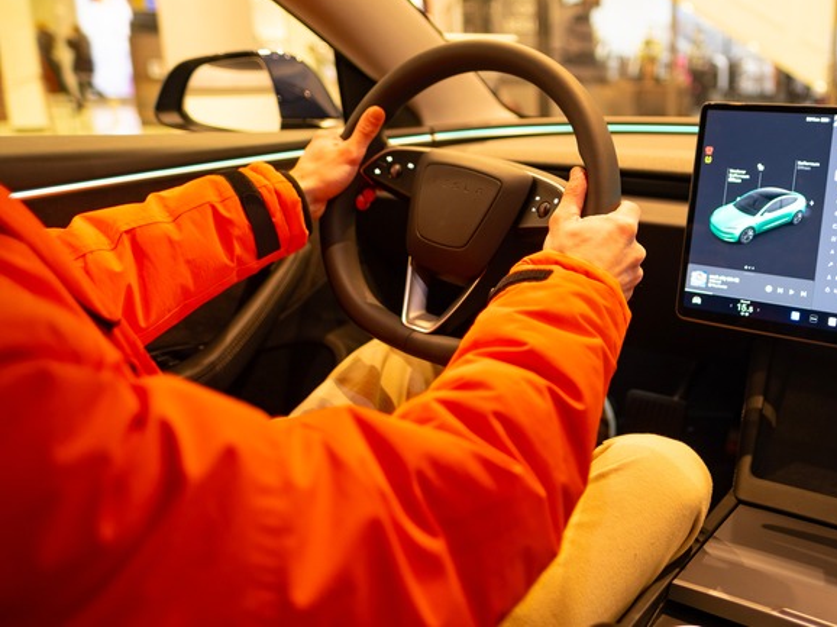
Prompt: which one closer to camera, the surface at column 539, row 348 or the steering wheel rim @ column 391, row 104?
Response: surface at column 539, row 348

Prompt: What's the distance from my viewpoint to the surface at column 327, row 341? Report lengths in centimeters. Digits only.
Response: 175.1

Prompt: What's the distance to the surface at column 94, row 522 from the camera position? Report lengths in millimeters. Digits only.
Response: 770

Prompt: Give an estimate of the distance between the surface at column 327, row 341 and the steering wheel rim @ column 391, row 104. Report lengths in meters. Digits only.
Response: 0.499

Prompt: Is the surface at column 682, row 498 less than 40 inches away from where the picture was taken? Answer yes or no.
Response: no

